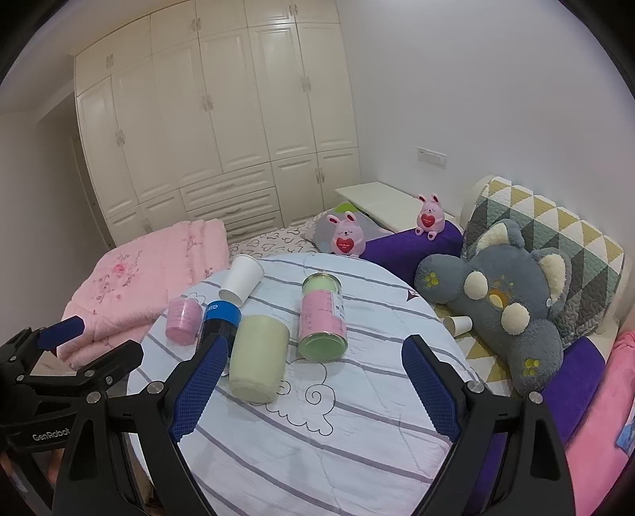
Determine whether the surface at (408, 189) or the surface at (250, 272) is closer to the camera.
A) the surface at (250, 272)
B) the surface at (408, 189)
A)
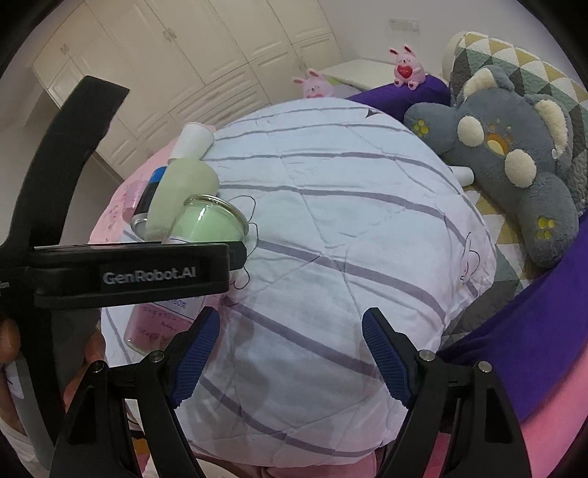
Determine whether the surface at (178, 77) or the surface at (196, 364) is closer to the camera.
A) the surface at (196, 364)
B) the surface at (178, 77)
A)
